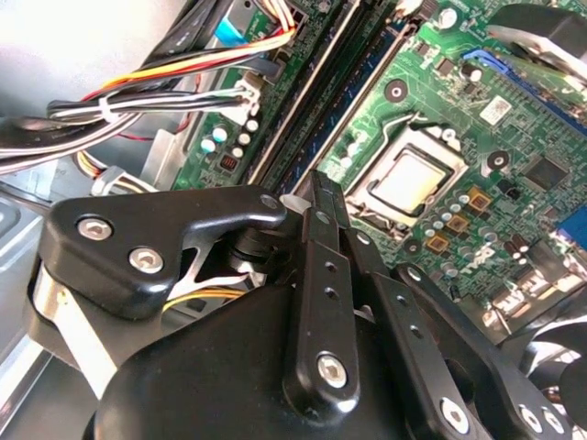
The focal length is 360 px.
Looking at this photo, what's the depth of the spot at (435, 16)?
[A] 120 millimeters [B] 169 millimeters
[B]
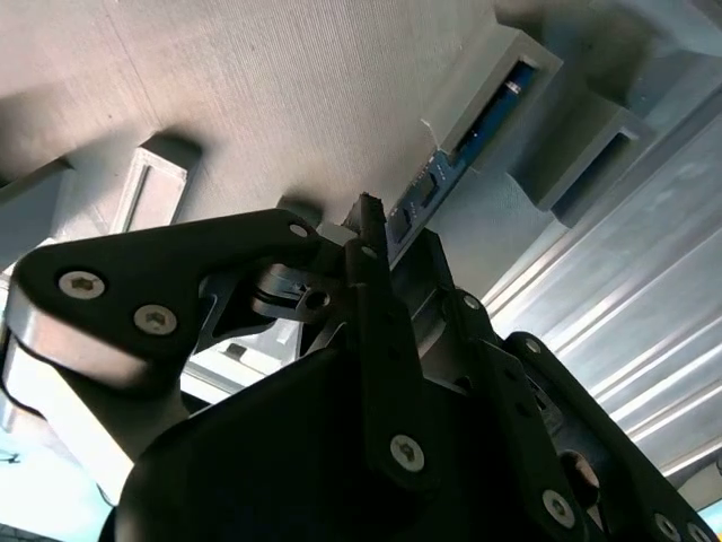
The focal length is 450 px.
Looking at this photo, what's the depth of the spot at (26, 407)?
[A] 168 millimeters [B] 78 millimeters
[B]
